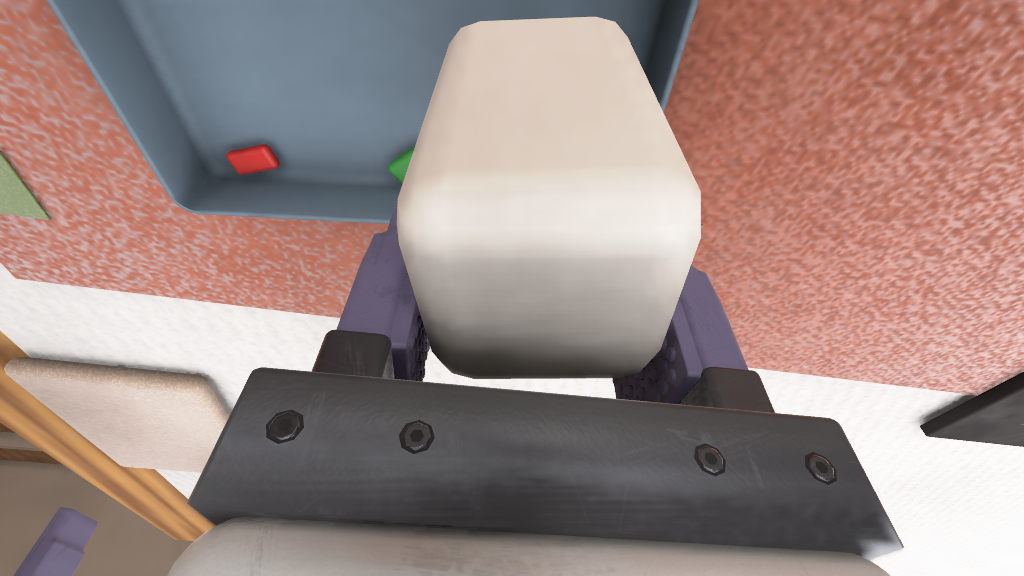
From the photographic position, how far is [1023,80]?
0.194m

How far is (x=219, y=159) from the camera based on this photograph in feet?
0.744

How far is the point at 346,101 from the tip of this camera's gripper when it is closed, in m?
0.133

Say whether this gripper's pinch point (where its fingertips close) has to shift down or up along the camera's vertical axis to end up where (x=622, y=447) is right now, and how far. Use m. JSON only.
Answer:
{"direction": "down", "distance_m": 0.035}

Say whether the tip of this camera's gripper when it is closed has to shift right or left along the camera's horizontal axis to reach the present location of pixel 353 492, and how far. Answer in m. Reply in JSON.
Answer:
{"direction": "left", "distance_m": 0.026}

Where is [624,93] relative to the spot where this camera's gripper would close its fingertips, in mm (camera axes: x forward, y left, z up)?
(-50, -15, 24)

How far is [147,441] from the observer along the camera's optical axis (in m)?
0.464

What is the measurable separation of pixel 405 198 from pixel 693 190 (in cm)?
4.4

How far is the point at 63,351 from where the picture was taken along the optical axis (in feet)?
1.227

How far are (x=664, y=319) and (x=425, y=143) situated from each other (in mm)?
52

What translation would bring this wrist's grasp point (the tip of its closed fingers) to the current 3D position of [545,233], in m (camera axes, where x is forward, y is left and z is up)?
(-0.068, 0.001, -0.004)

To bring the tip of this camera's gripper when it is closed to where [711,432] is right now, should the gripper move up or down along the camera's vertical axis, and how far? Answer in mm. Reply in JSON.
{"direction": "down", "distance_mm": 34}

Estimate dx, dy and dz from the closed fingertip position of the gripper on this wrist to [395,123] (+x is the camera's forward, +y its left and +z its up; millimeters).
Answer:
(80, 62, 68)

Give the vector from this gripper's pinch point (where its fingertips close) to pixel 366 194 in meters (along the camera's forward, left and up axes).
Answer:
(0.096, 0.081, 0.037)

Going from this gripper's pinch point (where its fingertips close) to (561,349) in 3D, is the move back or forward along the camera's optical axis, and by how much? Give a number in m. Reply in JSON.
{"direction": "back", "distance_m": 0.049}

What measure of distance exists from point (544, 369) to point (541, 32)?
0.080 metres

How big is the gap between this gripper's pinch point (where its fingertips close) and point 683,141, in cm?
13.3

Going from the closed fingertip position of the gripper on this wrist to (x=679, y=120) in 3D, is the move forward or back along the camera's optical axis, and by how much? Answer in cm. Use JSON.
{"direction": "forward", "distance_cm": 7.9}

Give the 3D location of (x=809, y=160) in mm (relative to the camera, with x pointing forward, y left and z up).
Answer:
(224, -153, 66)

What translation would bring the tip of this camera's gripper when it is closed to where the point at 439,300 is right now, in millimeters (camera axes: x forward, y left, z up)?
(-57, 18, -14)
